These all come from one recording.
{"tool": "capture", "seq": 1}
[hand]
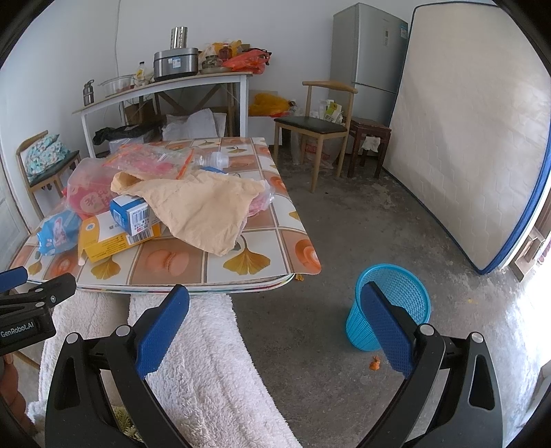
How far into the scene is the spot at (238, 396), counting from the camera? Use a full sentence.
The depth of the spot at (238, 396) is 0.161 metres.
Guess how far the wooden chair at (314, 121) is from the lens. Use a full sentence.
The distance from the camera to the wooden chair at (314, 121) is 1.342 metres.
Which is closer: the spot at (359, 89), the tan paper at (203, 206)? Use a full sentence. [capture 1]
Looking at the spot at (359, 89) and the tan paper at (203, 206), the camera sits closer to the tan paper at (203, 206).
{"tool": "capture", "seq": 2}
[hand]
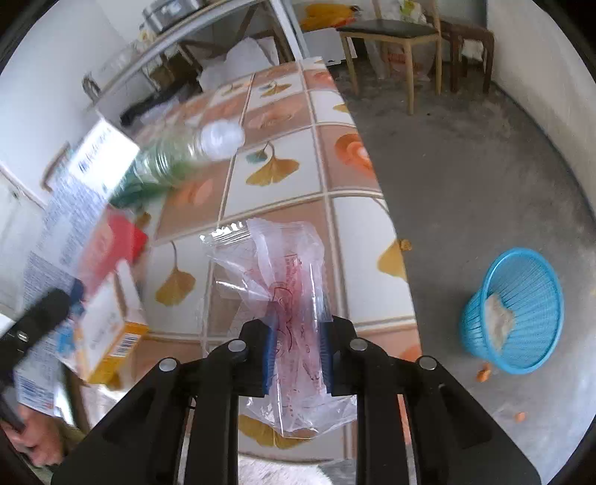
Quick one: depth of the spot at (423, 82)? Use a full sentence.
Looking through the camera, the spot at (423, 82) is about 0.944 metres away.
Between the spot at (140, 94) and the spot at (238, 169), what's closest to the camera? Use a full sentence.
Between the spot at (140, 94) and the spot at (238, 169), the one more in the foreground is the spot at (238, 169).
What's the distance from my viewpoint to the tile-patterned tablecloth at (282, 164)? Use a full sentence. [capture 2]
The tile-patterned tablecloth at (282, 164) is at a depth of 0.201 metres.
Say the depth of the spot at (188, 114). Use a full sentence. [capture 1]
The spot at (188, 114) appears at a camera distance of 1.567 metres.
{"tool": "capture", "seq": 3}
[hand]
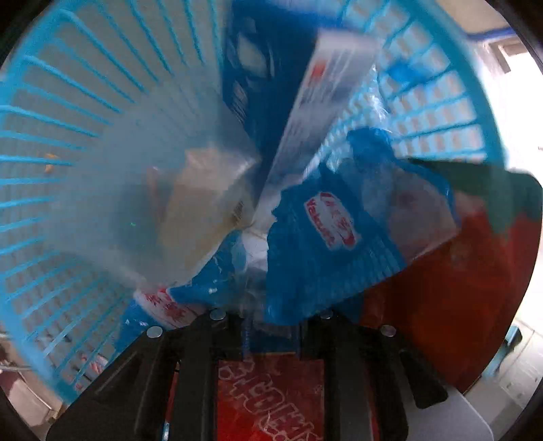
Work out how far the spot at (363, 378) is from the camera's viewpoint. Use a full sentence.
The spot at (363, 378) sits 0.043 metres from the camera.
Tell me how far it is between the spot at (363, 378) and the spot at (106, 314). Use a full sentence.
From the spot at (363, 378) to the spot at (106, 314) it is 0.132 metres.
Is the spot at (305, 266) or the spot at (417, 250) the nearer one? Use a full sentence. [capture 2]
Comparing how far the spot at (305, 266) and the spot at (417, 250) are from the camera, the nearer is the spot at (305, 266).
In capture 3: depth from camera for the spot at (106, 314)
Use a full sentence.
The depth of the spot at (106, 314) is 0.087 metres.
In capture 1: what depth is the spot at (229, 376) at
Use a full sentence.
The range from the camera to the spot at (229, 376) is 0.176 metres.
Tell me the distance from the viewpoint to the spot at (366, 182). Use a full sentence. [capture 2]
The camera sees the spot at (366, 182) at a depth of 0.170 metres.
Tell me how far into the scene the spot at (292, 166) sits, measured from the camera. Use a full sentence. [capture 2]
The spot at (292, 166) has a depth from the camera of 0.195 metres.
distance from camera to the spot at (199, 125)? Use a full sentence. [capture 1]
The camera is separated from the spot at (199, 125) by 1.468 metres.
